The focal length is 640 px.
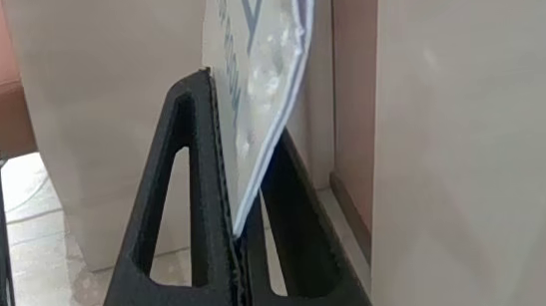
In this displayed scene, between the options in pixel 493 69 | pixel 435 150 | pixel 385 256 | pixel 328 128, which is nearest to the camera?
pixel 493 69

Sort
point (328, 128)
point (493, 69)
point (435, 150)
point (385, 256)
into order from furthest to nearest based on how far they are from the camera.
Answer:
point (328, 128)
point (385, 256)
point (435, 150)
point (493, 69)

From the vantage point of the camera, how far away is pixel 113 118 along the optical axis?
3.191 ft

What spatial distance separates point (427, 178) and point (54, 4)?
52.3 centimetres

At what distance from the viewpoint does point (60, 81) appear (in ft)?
2.958

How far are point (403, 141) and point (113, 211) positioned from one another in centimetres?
57.9

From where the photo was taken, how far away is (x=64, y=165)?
100.2cm

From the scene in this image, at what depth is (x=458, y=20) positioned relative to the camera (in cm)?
50.2

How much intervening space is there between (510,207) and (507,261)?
0.058 metres

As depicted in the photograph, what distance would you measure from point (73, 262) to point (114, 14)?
0.508 m

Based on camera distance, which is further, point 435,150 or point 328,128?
point 328,128

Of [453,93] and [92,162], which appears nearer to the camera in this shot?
[453,93]

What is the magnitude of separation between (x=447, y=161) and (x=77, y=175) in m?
0.635

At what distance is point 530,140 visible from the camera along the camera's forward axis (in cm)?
47.2

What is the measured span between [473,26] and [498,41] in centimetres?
2.8

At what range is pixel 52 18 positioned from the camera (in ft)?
2.744

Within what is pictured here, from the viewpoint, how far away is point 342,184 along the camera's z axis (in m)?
1.224

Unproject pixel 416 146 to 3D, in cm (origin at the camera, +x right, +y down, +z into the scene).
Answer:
(13.4, -0.7, 65.3)

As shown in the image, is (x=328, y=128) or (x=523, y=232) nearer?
(x=523, y=232)

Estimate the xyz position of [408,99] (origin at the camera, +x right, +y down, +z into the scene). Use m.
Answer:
(0.123, -0.051, 0.632)

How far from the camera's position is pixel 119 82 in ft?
3.073

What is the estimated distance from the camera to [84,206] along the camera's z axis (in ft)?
3.502

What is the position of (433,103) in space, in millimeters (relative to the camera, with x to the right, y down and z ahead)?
(135, -44, 587)
